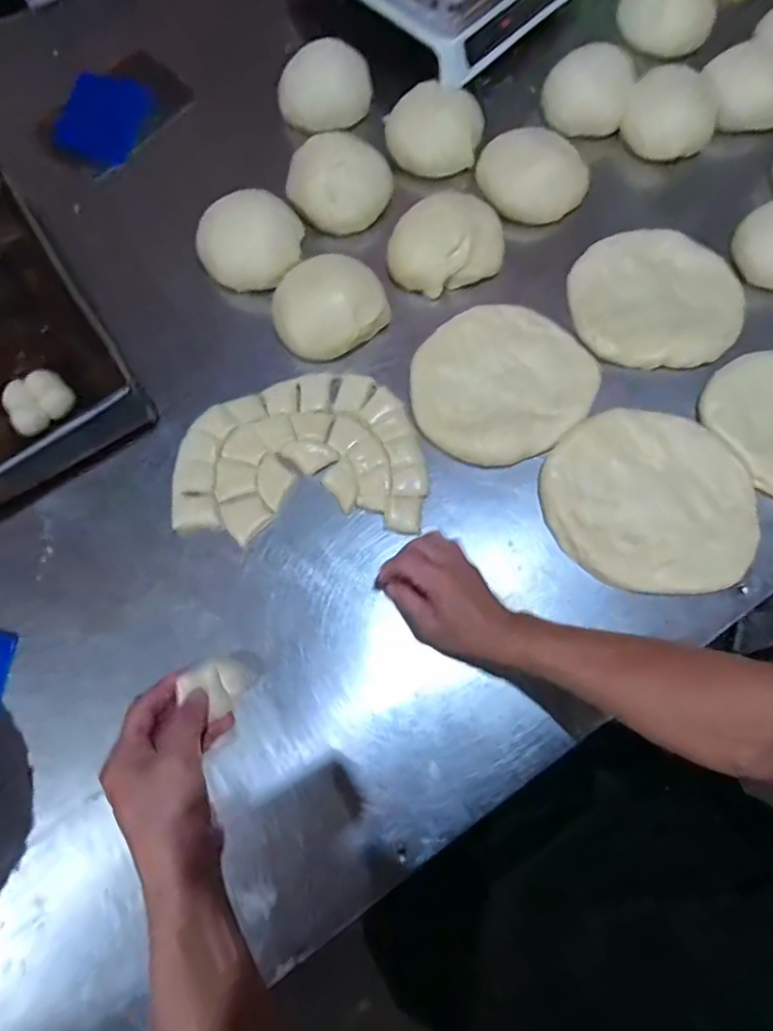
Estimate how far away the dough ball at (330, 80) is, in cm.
71.5
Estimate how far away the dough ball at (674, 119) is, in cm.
71.4
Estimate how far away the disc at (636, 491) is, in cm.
55.3
